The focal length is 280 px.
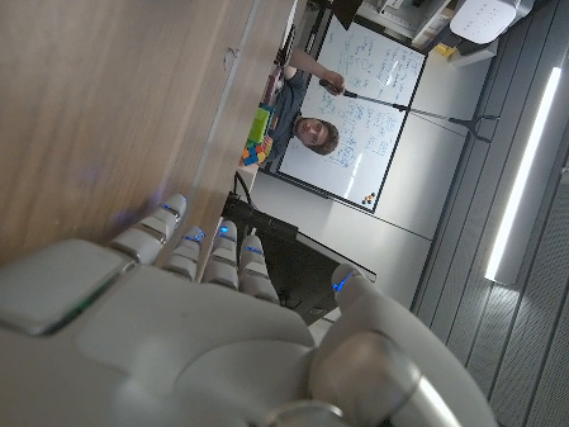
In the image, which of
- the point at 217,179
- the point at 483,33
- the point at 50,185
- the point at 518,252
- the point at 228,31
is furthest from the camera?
the point at 483,33

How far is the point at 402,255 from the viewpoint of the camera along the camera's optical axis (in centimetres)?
233.0

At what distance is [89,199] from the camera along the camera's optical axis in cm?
11.7

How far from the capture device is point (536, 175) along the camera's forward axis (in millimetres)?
1609

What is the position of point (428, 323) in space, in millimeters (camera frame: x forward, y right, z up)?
(2097, 1064, -754)

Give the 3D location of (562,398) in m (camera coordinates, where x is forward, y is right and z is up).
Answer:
(1.235, 1.192, -0.736)

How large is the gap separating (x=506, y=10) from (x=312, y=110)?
116.8 cm

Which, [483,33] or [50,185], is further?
[483,33]

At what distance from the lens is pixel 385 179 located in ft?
7.550

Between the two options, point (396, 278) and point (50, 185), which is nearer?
point (50, 185)

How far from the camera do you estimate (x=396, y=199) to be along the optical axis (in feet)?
7.575

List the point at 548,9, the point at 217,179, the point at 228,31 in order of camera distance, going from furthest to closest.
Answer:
the point at 548,9 → the point at 217,179 → the point at 228,31

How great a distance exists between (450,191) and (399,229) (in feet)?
1.665

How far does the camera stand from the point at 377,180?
83.35 inches

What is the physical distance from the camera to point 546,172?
161.4cm

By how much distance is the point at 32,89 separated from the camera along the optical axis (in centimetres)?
7.7

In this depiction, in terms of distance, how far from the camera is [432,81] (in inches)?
91.33

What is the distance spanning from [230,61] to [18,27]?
0.205 metres

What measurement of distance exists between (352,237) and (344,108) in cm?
91.5

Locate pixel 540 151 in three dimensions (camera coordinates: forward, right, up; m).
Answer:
(1.609, 1.417, 0.317)

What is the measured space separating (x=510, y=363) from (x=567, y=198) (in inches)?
33.03

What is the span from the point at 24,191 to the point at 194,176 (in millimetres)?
179

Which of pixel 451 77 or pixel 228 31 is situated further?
pixel 451 77
